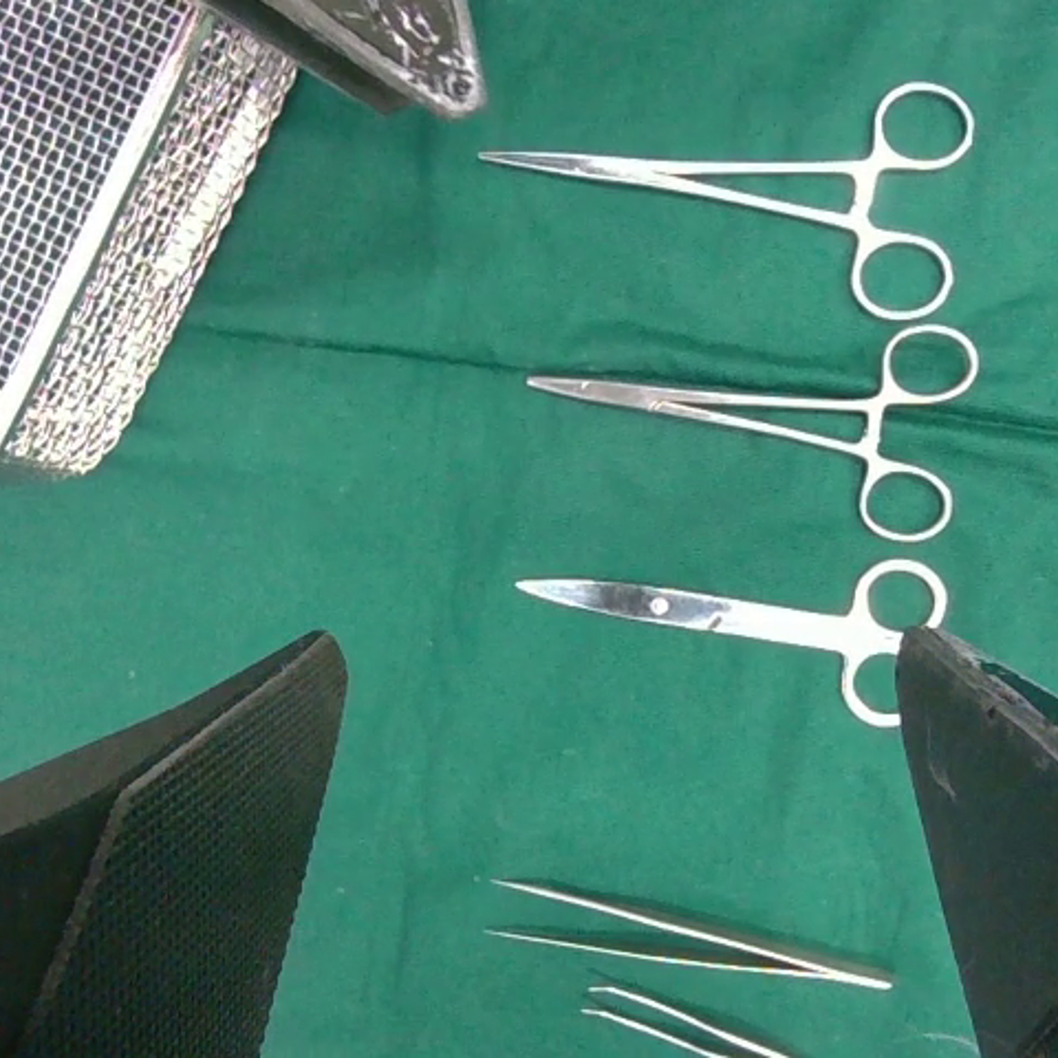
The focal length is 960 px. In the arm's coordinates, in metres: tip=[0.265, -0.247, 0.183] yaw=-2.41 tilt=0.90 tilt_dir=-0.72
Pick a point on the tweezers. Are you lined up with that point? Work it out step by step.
Tweezers: at (757, 957)
Spot straight below the gripper: (697, 601)
Error right in the picture ≈ 0.020 m
Error up in the picture ≈ -0.116 m
Picture right, in the arm's axes = (cos(yaw), sin(yaw)) = (cos(-2.41), sin(-2.41)) = (-0.744, -0.668)
Picture up, in the arm's axes = (-sin(yaw), cos(yaw)) = (0.668, -0.744)
Move = error right × picture right + error up × picture up = 0.020 × (-0.744, -0.668) + (-0.116) × (0.668, -0.744) = (-0.092, 0.073) m
Target = tip + move = (0.265, -0.247) + (-0.092, 0.073) = (0.173, -0.174) m
Length of the move = √((-0.092)² + 0.073²) = 0.117 m
Lined up (within 0.02 m)? 0.117 ≥ 0.02, so no
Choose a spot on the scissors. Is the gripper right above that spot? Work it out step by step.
Scissors: at (613, 170)
Spot straight below the gripper: (697, 601)
Error right in the picture ≈ -0.027 m
Error up in the picture ≈ 0.141 m
Picture right, in the arm's axes = (cos(yaw), sin(yaw)) = (cos(-2.41), sin(-2.41)) = (-0.744, -0.668)
Picture up, in the arm's axes = (-sin(yaw), cos(yaw)) = (0.668, -0.744)
Move = error right × picture right + error up × picture up = -0.027 × (-0.744, -0.668) + 0.141 × (0.668, -0.744) = (0.114, -0.087) m
Target = tip + move = (0.265, -0.247) + (0.114, -0.087) = (0.379, -0.334) m
Length of the move = √(0.114² + (-0.087)²) = 0.143 m
Lined up (within 0.02 m)? 0.143 ≥ 0.02, so no
